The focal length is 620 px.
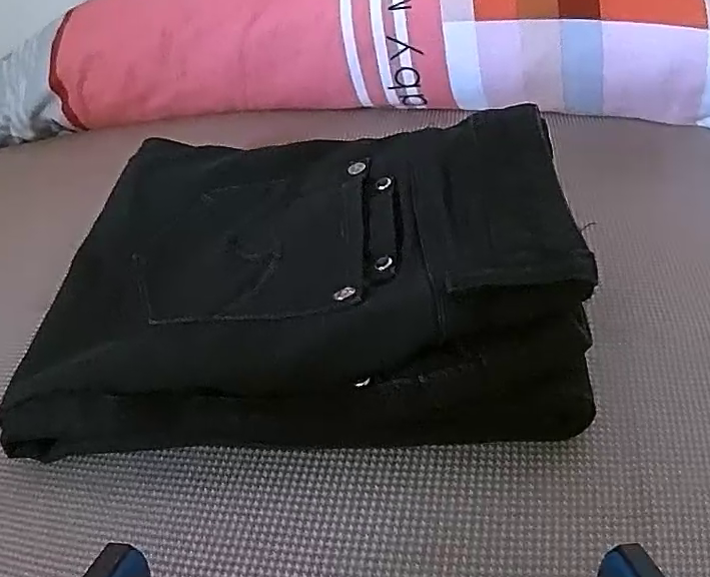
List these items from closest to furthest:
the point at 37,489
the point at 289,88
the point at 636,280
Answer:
the point at 37,489 → the point at 636,280 → the point at 289,88

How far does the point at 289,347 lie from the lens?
0.762 ft

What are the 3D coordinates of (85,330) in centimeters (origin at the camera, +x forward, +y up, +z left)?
(27.9, -1.7, 12.9)

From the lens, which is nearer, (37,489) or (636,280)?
(37,489)

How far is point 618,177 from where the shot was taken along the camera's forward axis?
38.2 centimetres

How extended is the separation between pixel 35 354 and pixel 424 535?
19.9cm

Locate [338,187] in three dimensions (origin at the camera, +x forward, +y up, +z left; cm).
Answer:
(32.8, 5.4, 0.9)

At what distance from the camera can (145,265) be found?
317mm

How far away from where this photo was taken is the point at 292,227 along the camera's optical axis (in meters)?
0.309

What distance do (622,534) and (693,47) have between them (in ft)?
1.177

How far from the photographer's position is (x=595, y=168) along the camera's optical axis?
0.393m

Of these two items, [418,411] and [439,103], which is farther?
[439,103]

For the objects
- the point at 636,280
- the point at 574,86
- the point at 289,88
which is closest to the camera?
the point at 636,280

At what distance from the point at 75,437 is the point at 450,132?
24.1 centimetres

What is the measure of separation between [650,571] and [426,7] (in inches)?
16.47

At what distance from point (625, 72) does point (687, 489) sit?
323mm

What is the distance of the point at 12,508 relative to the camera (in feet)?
0.755

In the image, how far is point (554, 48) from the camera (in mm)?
410

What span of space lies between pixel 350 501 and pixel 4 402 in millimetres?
164

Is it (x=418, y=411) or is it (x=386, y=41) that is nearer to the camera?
(x=418, y=411)

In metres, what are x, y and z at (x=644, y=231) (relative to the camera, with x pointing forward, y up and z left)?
(0.332, 0.037, -0.166)

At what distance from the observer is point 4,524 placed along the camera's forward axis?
223 millimetres

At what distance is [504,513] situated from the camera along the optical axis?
0.207 m
